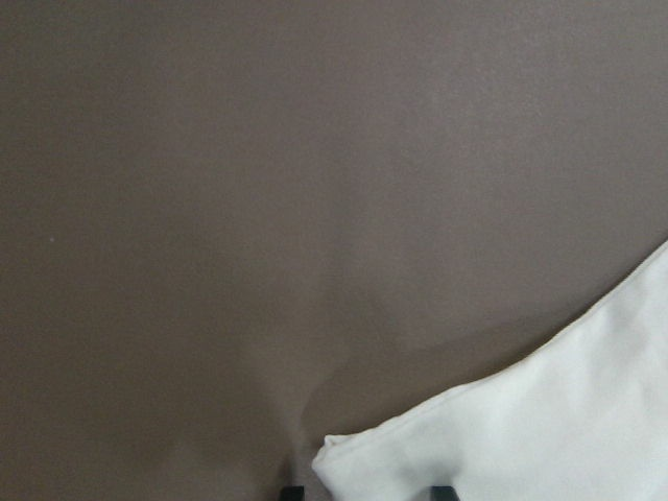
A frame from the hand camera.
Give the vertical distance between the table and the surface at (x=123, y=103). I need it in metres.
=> 0.000
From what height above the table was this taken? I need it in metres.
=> 0.160
